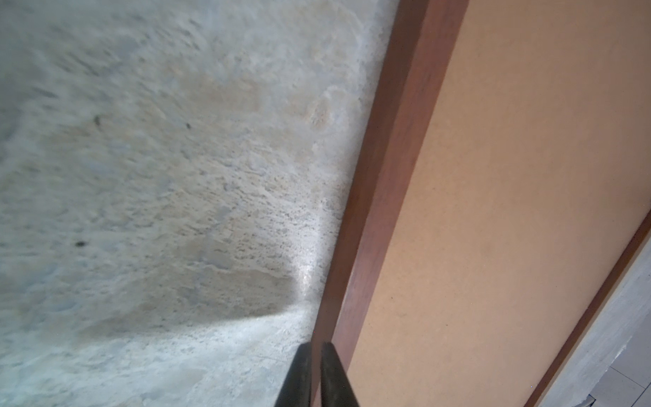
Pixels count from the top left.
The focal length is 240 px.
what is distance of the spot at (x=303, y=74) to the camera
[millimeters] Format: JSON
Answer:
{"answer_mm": 78}
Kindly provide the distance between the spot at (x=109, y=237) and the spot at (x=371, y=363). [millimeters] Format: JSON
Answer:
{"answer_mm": 136}
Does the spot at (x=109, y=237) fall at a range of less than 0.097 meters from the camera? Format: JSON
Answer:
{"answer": true}
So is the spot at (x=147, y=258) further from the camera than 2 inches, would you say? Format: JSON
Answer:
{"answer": true}
